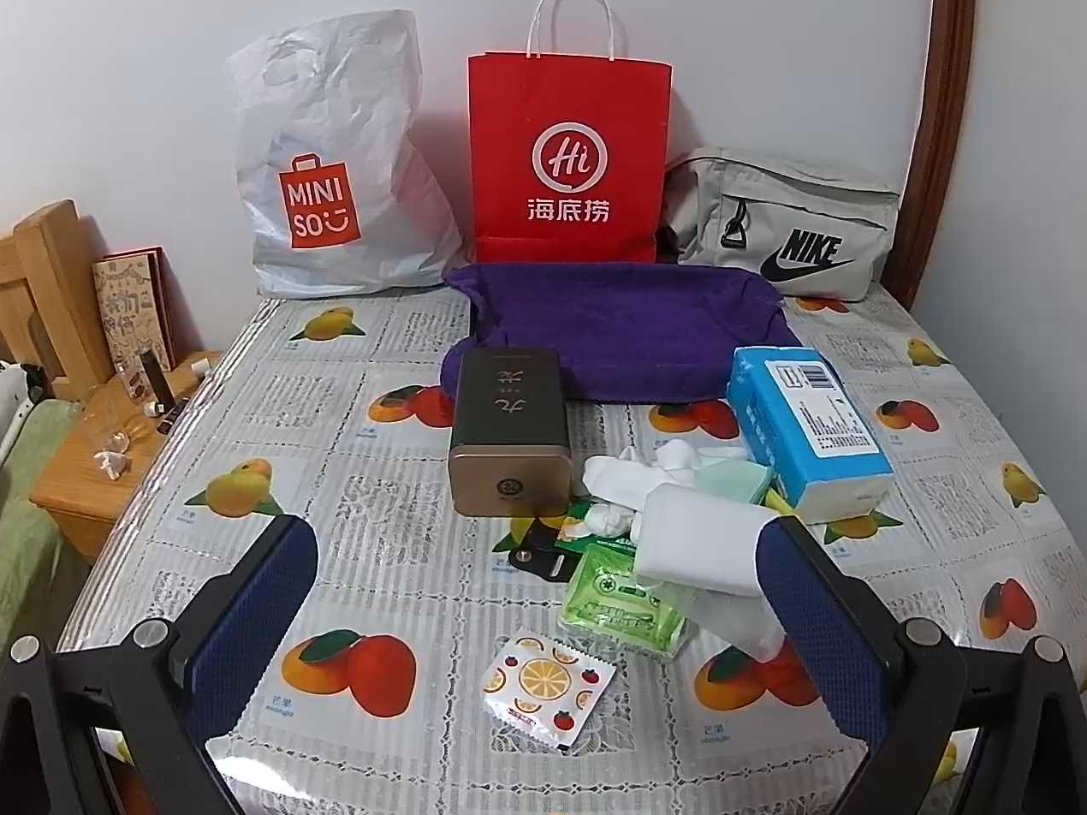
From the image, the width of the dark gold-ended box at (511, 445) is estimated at 3.0 inches.
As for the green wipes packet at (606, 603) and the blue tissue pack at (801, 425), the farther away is the blue tissue pack.
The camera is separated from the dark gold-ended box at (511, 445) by 13.2 inches.
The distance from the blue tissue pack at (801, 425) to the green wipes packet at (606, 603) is 7.8 inches.
